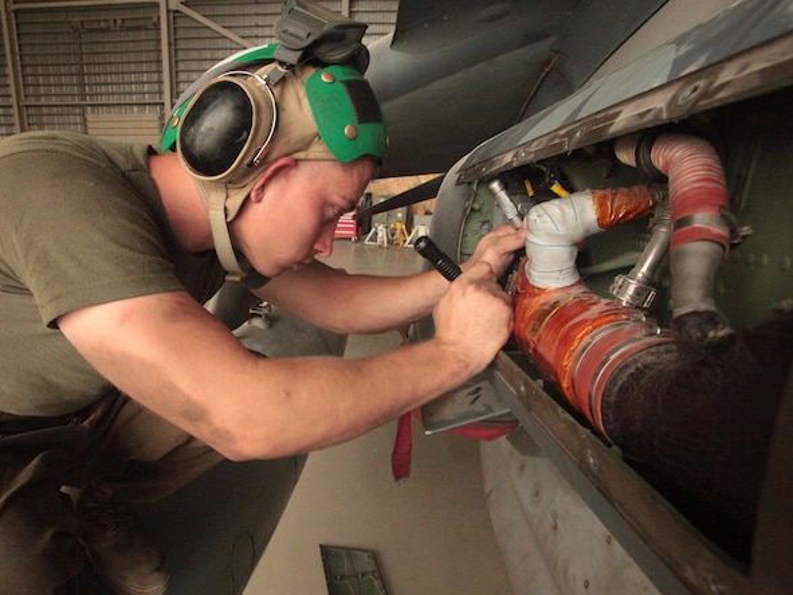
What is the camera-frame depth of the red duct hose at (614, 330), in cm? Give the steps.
Opposite edges: (615, 147), (614, 444)
Real span across the view: about 36.7 cm
Span in the image = sqrt((615 - 614)^2 + (444 - 147)^2) = 297 px
Focal length: about 520 px
Depth = focal length * real span / span in the image = 520 * 36.7 / 297 = 64.3 cm
